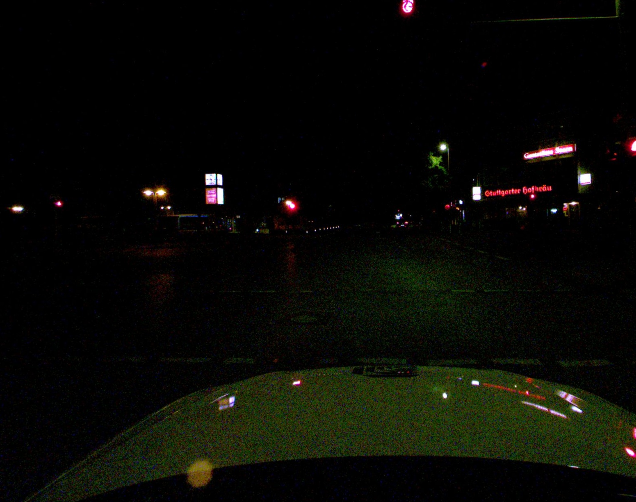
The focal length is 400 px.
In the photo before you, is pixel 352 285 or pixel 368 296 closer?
pixel 368 296

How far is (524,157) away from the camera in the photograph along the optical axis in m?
33.3

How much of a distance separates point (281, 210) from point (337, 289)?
3606cm

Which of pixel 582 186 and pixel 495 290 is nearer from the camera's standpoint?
pixel 495 290

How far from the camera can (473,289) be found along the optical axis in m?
8.09

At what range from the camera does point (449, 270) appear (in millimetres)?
11209

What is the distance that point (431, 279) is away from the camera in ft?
31.0

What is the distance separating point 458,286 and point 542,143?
30.7 m

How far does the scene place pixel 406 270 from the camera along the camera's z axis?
1134 cm

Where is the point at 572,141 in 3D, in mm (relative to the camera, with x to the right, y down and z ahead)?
(21146, -8937, 29823)

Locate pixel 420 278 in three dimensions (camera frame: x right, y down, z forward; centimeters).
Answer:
(257, 69, 980)

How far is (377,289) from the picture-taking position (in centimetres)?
844

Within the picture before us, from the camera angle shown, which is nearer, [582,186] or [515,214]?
[582,186]

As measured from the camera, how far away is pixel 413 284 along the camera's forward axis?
29.2ft

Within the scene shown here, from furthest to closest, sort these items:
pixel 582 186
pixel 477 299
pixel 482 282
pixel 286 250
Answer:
pixel 582 186 > pixel 286 250 > pixel 482 282 > pixel 477 299

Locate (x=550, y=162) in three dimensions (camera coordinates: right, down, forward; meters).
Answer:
(22.13, -8.19, 34.57)

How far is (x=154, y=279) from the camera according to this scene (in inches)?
470

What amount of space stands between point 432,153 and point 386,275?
2890 cm

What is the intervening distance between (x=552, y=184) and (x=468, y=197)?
51.7 ft

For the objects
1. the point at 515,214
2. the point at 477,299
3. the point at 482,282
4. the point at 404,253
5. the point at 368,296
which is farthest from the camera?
the point at 515,214

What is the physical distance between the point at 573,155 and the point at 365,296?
31.1 metres

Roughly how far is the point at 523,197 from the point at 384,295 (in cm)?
3209

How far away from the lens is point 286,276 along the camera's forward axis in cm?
1105
